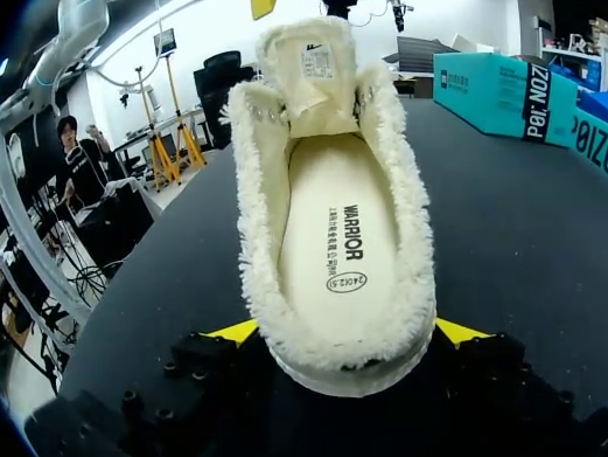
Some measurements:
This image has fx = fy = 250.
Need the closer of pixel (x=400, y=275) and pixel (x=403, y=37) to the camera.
pixel (x=400, y=275)
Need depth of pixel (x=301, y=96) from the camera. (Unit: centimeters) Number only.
13.9
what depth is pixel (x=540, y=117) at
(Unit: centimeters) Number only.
23.8
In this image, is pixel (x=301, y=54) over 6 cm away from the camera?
Yes.
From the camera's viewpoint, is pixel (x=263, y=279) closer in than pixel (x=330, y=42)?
Yes.
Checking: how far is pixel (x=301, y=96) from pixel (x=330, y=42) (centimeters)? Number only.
4.1
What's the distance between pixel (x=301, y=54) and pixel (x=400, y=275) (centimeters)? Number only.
14.2
